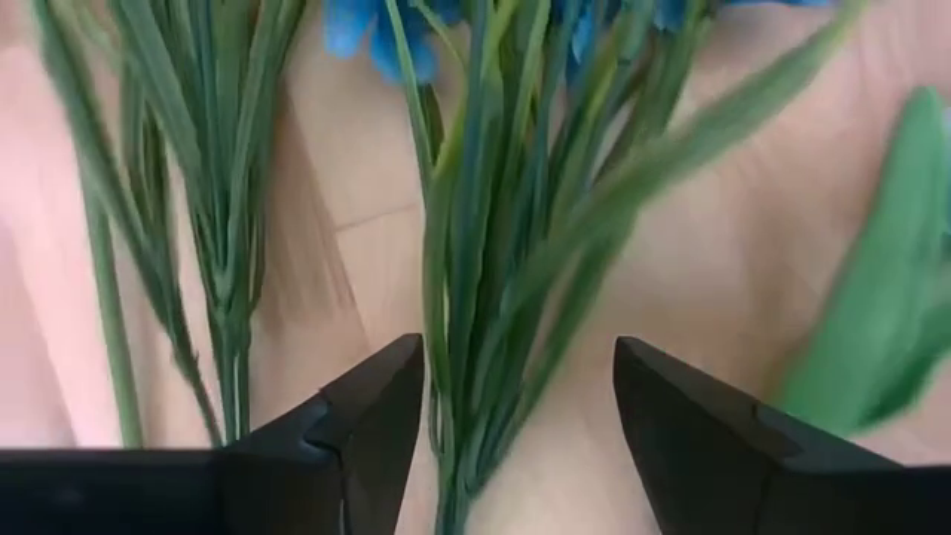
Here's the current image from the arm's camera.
Centering the tool tip on the stem at (97, 220) calls for a sideways translation of 4.6 in left.
Relative to the camera, the stem at (97, 220) sits at a depth of 5.2 in.
Aligning the fingers with the stem at (97, 220), as seen in the wrist camera, takes a vertical move of 0.9 in up.
